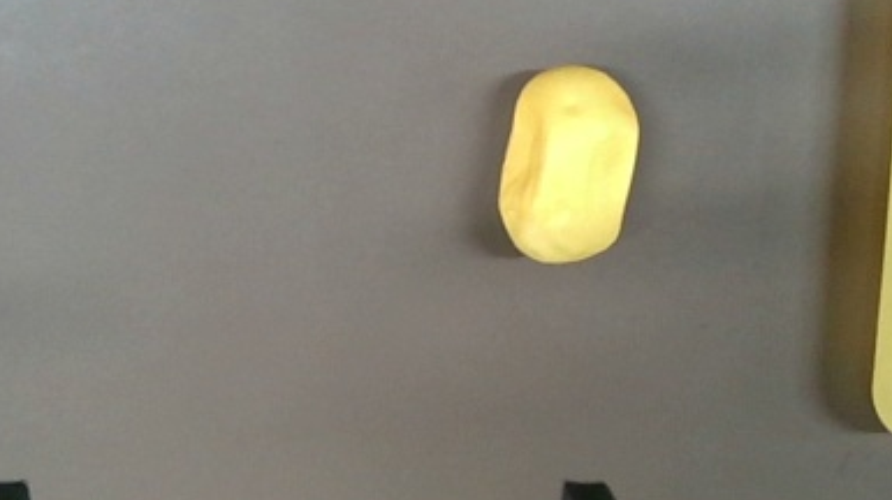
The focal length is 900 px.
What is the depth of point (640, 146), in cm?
45.0
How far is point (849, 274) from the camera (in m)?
0.462
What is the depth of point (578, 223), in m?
0.423
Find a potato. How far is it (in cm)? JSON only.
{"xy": [571, 167], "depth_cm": 41.7}
